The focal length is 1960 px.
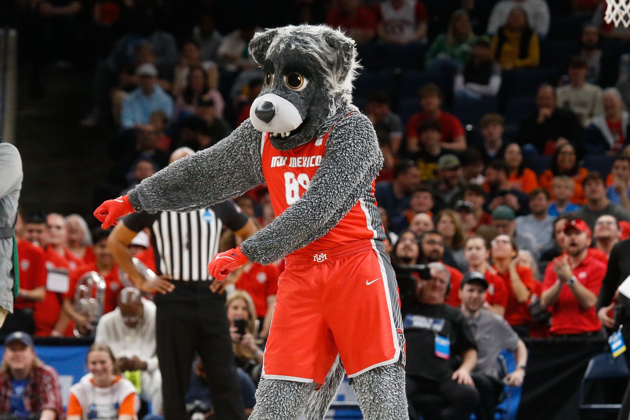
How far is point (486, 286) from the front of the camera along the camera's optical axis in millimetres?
13984

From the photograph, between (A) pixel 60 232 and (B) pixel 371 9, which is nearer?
(A) pixel 60 232

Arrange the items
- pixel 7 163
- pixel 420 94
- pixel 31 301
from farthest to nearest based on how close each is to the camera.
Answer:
pixel 420 94, pixel 31 301, pixel 7 163

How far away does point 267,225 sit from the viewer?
7.25 metres

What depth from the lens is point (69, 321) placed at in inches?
631

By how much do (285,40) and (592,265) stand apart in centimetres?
745

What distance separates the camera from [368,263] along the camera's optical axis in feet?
24.3

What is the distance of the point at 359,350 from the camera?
7.35 metres

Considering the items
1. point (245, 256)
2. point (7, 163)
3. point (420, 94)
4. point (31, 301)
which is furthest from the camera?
point (420, 94)

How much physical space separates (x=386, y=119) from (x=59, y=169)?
4.38 metres

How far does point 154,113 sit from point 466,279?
795 cm

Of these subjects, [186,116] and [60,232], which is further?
[186,116]

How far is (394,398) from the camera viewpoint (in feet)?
24.0

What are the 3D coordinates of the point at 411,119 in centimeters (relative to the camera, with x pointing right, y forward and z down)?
(101, 2055, -95)

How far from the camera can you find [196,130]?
19953 millimetres

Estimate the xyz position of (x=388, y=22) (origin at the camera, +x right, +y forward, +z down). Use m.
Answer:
(0.90, 23.95, -2.29)

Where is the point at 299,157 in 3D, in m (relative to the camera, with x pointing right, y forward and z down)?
(-0.06, 7.62, -0.21)

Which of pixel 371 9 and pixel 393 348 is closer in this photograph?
pixel 393 348

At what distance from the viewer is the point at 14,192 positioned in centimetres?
904

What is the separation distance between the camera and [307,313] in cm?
741

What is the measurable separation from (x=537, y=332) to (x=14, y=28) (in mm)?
10872

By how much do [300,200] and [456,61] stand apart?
1560 cm

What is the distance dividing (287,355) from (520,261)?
818cm
